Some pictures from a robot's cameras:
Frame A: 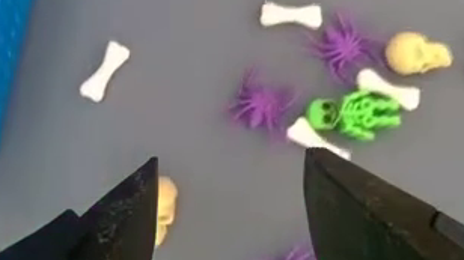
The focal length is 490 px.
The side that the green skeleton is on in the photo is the right.
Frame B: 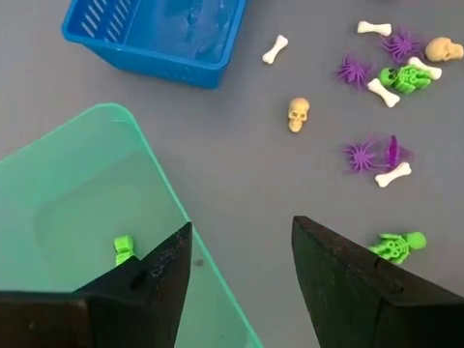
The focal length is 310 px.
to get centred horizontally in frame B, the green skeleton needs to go left.
